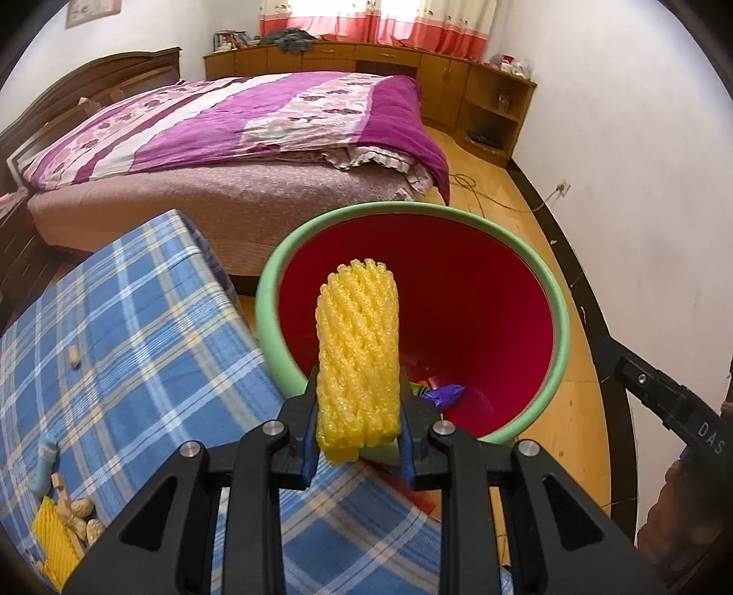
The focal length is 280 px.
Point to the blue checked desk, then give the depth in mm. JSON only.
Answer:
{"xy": [138, 348], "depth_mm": 176}

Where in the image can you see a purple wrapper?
(443, 395)

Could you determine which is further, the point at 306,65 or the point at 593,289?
the point at 306,65

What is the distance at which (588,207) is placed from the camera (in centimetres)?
97.2

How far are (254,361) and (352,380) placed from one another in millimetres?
127

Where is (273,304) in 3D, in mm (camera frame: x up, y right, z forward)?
(-1, -59, 177)

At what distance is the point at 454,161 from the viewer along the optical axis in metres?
1.791

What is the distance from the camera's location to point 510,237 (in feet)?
0.797

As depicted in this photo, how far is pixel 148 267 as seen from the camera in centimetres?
23.1

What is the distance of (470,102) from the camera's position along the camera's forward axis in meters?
1.776

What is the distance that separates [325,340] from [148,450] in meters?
0.164

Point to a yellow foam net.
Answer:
(358,366)

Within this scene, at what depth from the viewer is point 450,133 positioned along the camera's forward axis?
2185 millimetres

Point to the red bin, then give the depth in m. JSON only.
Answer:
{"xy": [561, 330], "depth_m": 0.180}

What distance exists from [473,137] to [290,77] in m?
1.557

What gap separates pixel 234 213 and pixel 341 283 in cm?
57.6

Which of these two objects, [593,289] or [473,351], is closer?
[473,351]

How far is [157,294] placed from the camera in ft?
0.695

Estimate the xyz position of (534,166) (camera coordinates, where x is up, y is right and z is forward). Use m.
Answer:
(0.909, 1.143, 1.468)

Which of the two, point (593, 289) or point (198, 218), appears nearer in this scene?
point (198, 218)

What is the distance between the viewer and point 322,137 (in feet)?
1.741
